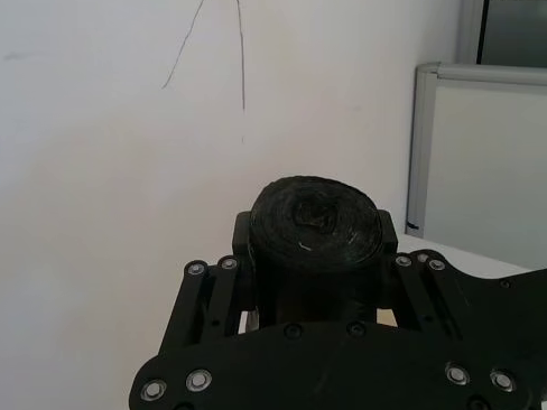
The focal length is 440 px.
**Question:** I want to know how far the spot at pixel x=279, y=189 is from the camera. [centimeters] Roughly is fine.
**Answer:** About 18 cm

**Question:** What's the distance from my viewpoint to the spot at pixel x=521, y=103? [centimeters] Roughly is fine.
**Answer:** About 61 cm

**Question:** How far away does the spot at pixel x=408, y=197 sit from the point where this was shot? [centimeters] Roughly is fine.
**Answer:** About 79 cm

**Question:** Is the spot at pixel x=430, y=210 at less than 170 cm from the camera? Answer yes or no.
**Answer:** Yes

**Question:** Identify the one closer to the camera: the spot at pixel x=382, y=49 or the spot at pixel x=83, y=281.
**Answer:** The spot at pixel x=83, y=281

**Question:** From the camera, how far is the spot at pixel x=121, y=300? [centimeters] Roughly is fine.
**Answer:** About 30 cm

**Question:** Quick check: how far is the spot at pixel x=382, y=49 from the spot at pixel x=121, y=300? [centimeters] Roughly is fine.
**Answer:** About 42 cm

